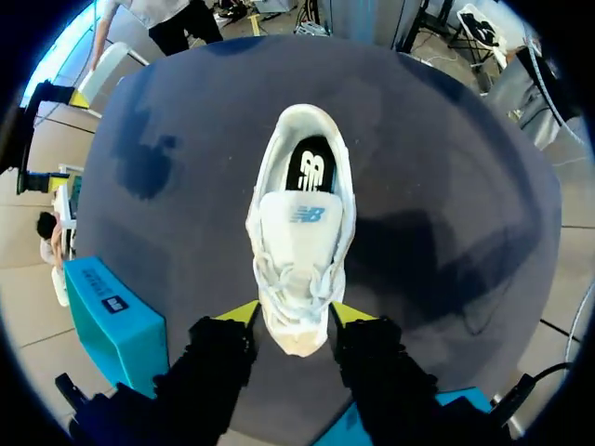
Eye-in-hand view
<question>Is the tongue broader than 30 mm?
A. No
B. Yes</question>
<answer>B</answer>
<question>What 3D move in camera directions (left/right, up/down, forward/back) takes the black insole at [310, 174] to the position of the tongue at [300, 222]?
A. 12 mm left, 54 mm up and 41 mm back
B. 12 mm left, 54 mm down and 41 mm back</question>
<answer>B</answer>
